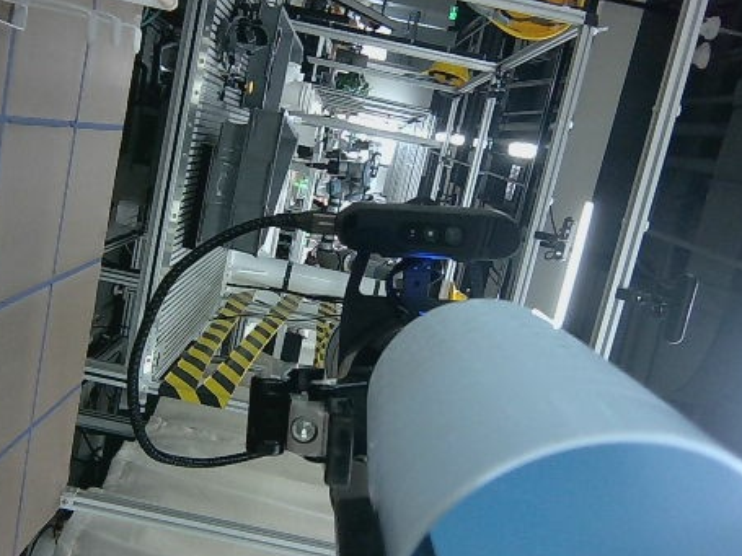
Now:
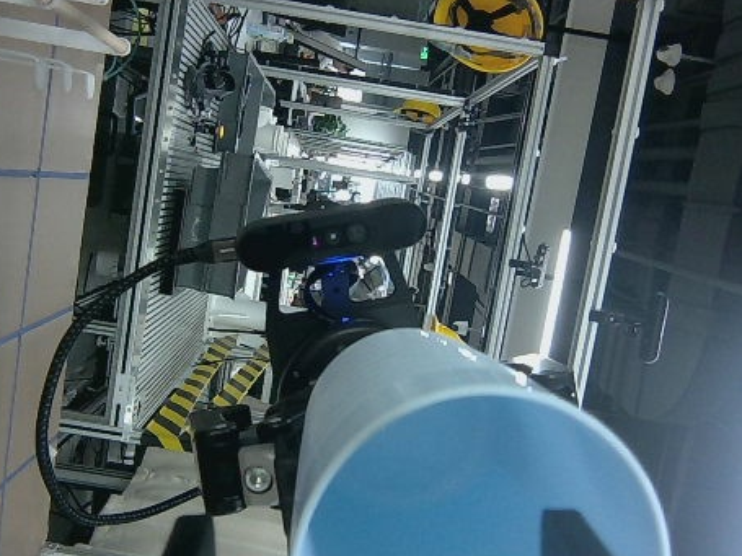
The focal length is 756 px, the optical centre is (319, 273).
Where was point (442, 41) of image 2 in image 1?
[481, 5]
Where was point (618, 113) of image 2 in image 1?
[661, 88]
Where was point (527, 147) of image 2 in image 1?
[560, 117]
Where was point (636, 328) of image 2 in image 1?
[663, 308]
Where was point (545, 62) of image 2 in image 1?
[585, 32]
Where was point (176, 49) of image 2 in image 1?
[211, 1]
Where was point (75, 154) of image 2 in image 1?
[112, 106]
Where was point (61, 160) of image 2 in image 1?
[98, 112]
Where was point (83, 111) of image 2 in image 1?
[121, 63]
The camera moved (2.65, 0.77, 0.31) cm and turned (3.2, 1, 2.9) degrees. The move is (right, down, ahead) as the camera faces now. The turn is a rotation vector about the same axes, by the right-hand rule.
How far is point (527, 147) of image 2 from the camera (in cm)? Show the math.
Match in image 1: (560, 117)
Lens distortion: small
Corrected for the turn = (560, 117) rotated by (-3.2, -1, -2.9) degrees = (536, 150)
Parallax in x = 536 - 527 = 9 px, too small to triangulate
Estimated depth: about 198.4 cm
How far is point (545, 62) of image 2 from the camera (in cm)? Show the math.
Match in image 1: (585, 32)
Lens distortion: small
Corrected for the turn = (585, 32) rotated by (-3.2, -1, -2.9) degrees = (555, 67)
Parallax in x = 555 - 545 = 10 px
Pixels from centre = 555 - 319 = 236 px
Depth = (focal length * move right - pixels from centre * move ahead) / parallax = (756 * 2.65 - 236 * 0.31) / 10 = (2003.4 - 73.16) / 10 = 1930.24 / 10 = 193.0 cm
